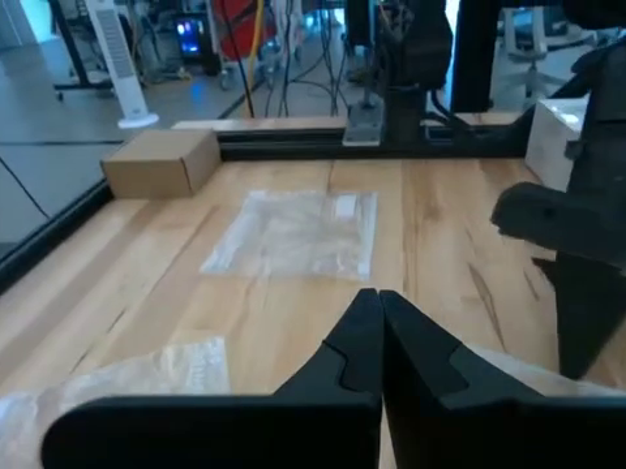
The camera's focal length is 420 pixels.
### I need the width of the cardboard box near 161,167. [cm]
14.1 cm

